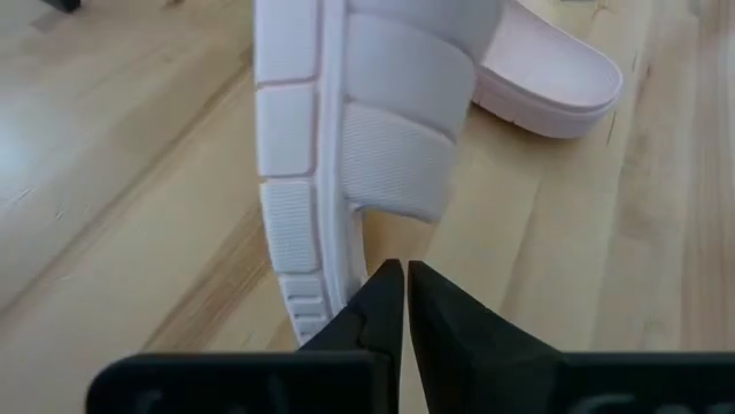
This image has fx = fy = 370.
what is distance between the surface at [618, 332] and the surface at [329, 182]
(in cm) 17.9 centimeters
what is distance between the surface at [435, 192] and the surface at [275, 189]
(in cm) 4.1 centimeters
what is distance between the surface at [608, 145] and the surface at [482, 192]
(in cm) 10.4 centimeters
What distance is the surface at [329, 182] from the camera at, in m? 0.091 meters
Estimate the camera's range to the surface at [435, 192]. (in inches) 3.8 inches
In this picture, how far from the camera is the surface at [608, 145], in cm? 24.4 centimeters
